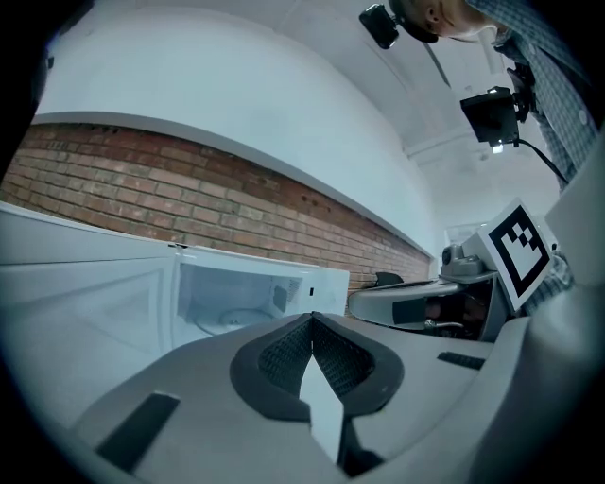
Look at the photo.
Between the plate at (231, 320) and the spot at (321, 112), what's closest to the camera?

The plate at (231, 320)

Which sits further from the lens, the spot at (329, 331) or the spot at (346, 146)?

The spot at (346, 146)

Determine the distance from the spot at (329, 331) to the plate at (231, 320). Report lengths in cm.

Approximately 44.9 centimeters

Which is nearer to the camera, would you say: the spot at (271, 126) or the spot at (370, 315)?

The spot at (370, 315)

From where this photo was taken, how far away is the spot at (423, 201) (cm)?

Approximately 185.7 centimeters

